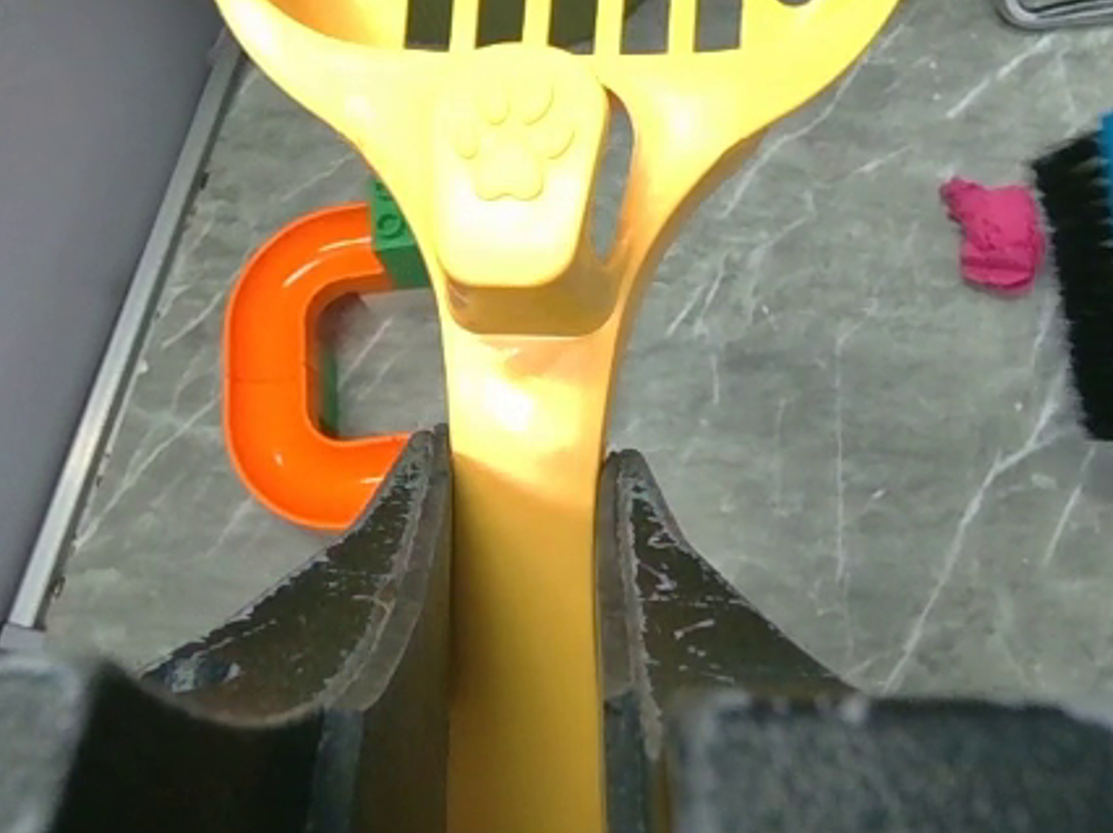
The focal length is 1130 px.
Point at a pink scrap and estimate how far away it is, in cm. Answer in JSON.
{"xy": [991, 210], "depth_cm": 43.2}
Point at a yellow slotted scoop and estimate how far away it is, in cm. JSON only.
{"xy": [468, 118], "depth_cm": 11.8}
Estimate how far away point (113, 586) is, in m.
0.44
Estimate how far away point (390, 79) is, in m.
0.14
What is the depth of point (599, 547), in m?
0.10
